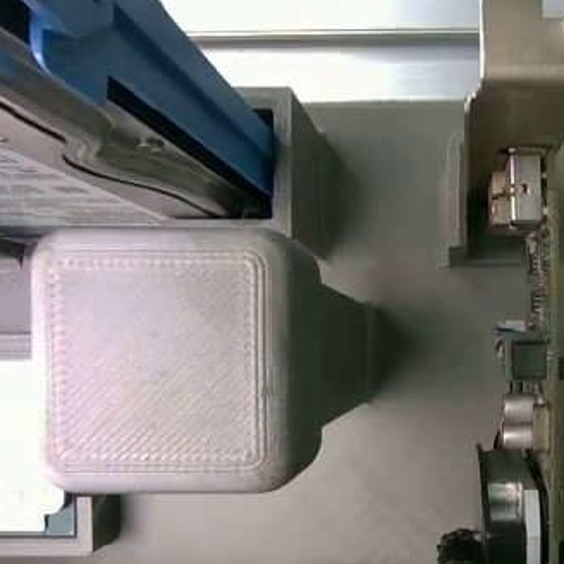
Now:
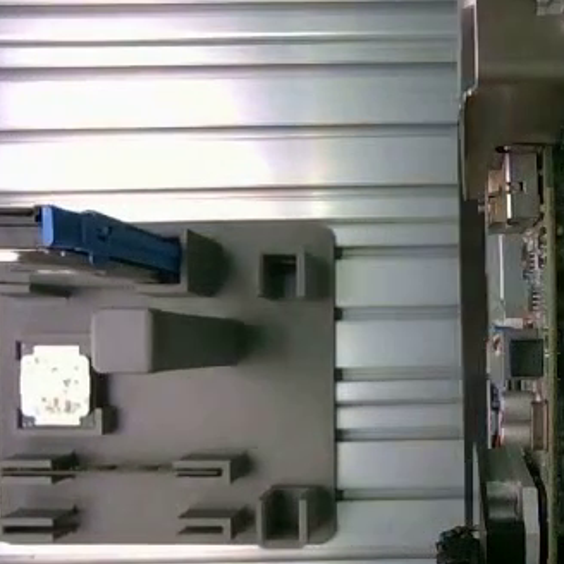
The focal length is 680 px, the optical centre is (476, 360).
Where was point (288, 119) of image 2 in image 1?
out of view
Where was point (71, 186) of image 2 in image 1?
hidden
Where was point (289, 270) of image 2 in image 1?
hidden
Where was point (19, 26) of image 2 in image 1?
out of view
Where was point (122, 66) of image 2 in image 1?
out of view
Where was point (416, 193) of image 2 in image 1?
out of view
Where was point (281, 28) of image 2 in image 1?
out of view
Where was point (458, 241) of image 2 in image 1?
out of view
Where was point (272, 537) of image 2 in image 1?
out of view
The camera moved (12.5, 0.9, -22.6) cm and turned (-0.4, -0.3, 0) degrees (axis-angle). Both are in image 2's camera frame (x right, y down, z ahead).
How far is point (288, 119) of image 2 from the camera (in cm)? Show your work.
Match in image 1: out of view, so can't triangulate
Estimated depth ≈ 44.0 cm
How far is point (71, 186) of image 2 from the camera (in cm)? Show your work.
Match in image 1: hidden, so can't triangulate
Estimated depth ≈ 44.0 cm
